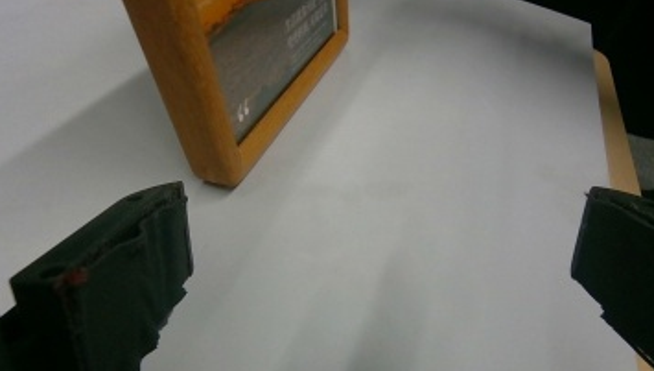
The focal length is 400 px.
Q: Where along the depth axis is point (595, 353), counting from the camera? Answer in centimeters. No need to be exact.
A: 16
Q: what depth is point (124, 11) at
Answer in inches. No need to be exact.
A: 11
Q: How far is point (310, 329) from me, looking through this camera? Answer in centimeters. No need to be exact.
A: 15
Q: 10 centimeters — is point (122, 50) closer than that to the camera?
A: no
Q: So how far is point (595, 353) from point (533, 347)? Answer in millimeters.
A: 29
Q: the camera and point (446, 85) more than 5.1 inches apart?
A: yes
